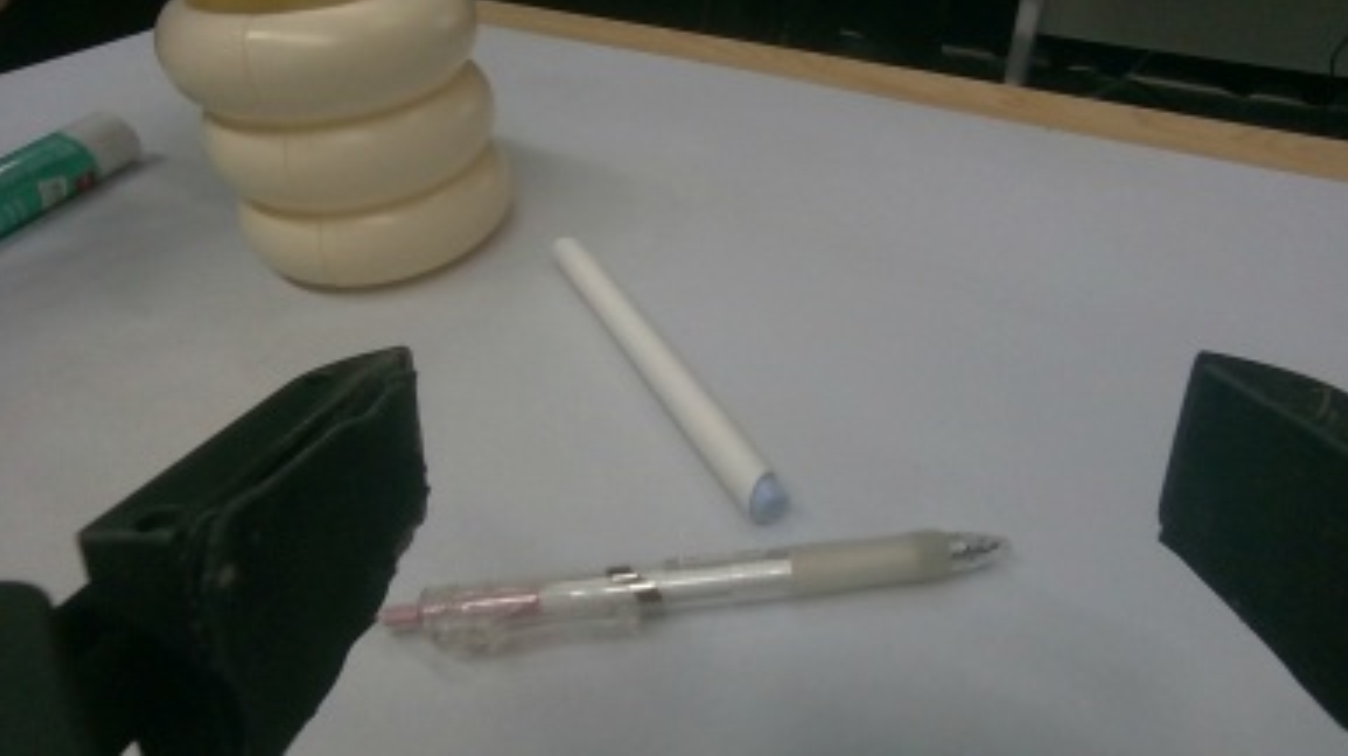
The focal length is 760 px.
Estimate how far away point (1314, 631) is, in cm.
6.7
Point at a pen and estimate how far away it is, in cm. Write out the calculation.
Location: (481, 621)
Endpoints: (391, 628), (999, 555)
Span in pixels = √((999 - 391)² + (628 - 555)²) = 612 px
True span ≈ 14.6 cm
Distance from the camera = focal length · true span / span in pixels = 760 · 14.6 / 612 = 18.1 cm
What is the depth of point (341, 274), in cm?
27.3
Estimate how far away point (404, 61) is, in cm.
24.2
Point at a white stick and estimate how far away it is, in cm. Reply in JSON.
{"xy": [744, 470], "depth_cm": 19.9}
